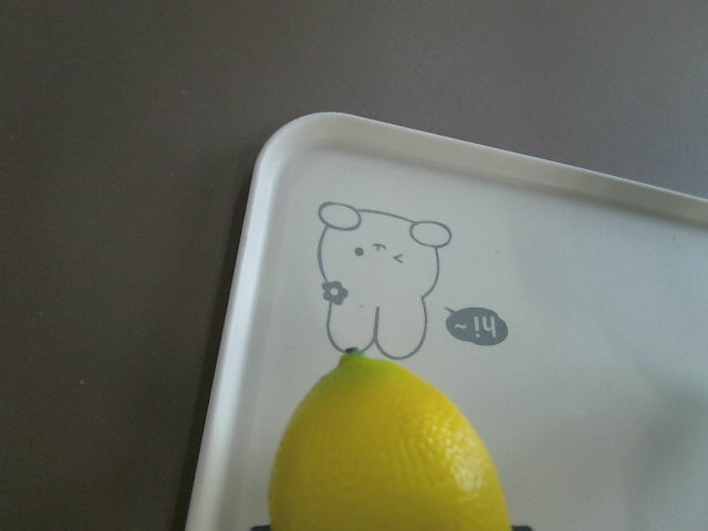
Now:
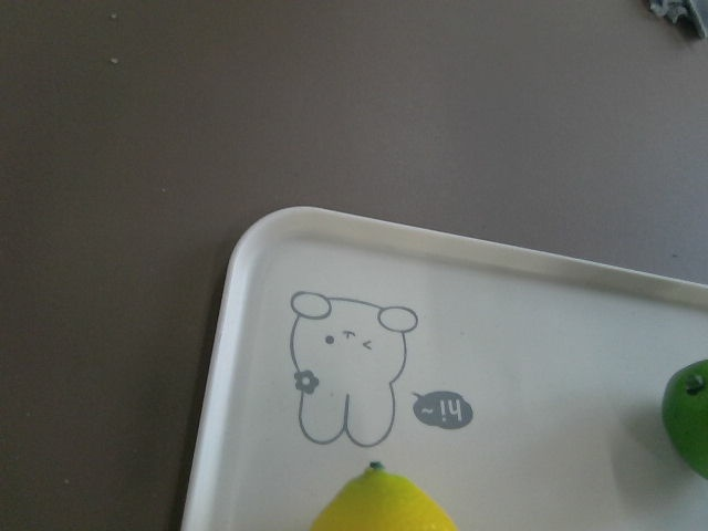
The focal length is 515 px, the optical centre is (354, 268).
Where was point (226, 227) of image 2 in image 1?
[250, 132]
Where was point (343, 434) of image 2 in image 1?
[373, 345]
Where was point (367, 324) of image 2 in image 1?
[399, 238]
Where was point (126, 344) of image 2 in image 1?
[148, 248]
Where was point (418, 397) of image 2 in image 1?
[451, 312]
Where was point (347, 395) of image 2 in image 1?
[377, 307]
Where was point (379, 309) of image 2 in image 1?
[411, 223]
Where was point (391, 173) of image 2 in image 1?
[423, 82]
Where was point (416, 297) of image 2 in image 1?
[450, 211]
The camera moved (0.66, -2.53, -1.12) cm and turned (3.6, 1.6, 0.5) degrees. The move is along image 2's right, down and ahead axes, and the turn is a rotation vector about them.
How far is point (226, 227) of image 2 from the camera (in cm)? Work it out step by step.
Same point in image 1: (250, 132)
Lens distortion: small
Corrected for the turn = (250, 132) rotated by (-3.6, -1.6, -0.5) degrees = (236, 166)
Shift in y = 166 - 227 = -61 px
Pixels from centre = 166 - 268 = -102 px
Depth = (focal length * move down - pixels from centre * move ahead) / shift = (515 * (-2.53) - (-102) * (-1.12)) / (-61) = (-1302.95 - 114.24) / (-61) = -1417.19 / (-61) = 23.2 cm
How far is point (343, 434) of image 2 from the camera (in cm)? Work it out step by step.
Same point in image 1: (373, 345)
Lens distortion: small
Corrected for the turn = (373, 345) rotated by (-3.6, -1.6, -0.5) degrees = (360, 378)
Shift in y = 378 - 434 = -56 px
Pixels from centre = 378 - 268 = 110 px
Depth = (focal length * move down - pixels from centre * move ahead) / shift = (515 * (-2.53) - 110 * (-1.12)) / (-56) = (-1302.95 - (-123.2)) / (-56) = -1179.75 / (-56) = 21.1 cm
